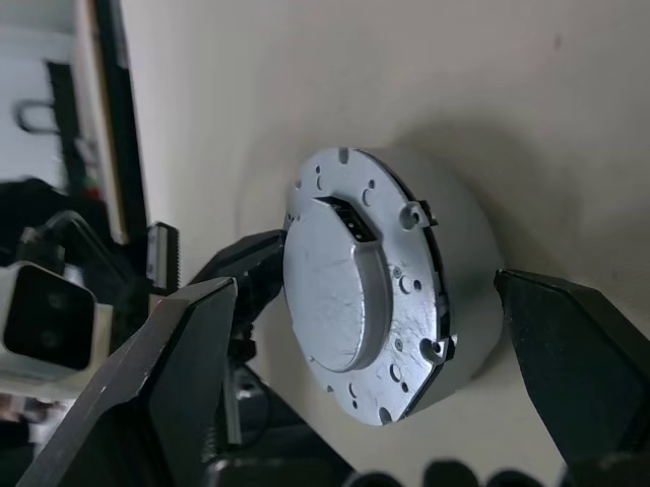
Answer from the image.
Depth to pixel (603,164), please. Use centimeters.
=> 9.3 cm
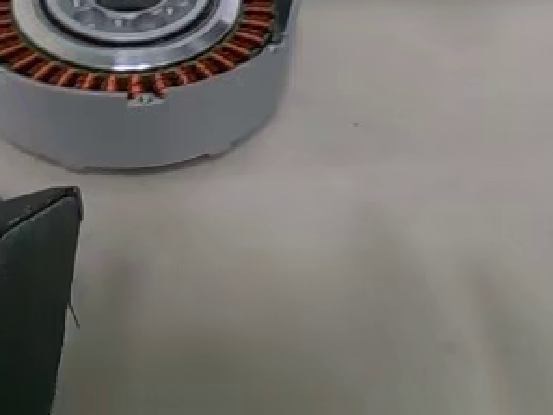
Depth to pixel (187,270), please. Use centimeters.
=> 14.6 cm
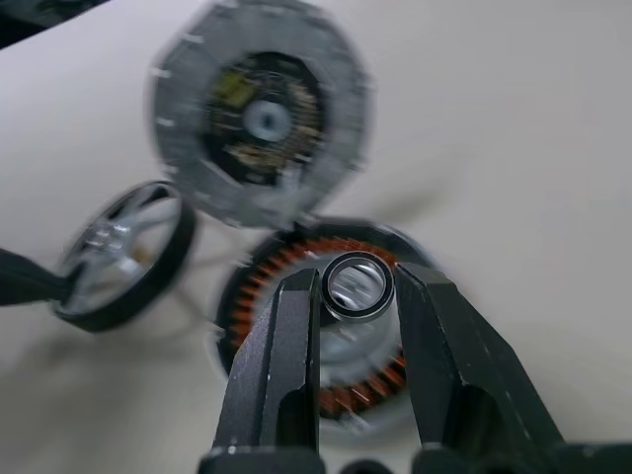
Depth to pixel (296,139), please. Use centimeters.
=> 17.2 cm
